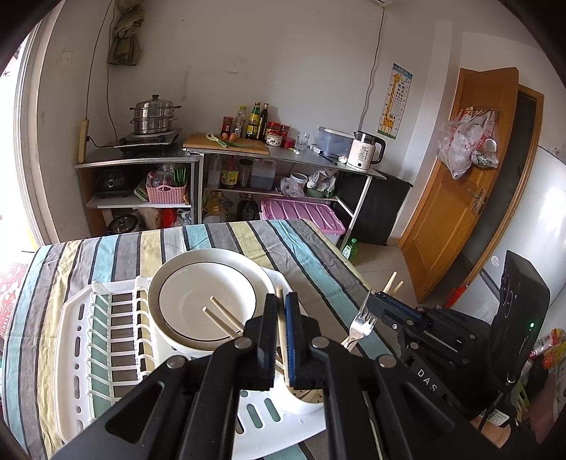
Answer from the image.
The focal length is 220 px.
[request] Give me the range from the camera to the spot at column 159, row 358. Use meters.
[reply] 0.215 meters
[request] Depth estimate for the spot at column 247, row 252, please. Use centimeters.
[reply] 43.1 centimeters
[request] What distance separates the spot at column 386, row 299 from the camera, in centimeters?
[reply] 17.7 centimeters
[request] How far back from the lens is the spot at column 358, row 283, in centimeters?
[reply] 42.1 centimeters
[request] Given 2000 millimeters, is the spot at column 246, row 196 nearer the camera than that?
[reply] yes
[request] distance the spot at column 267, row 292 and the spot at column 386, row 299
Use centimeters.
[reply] 13.9 centimeters
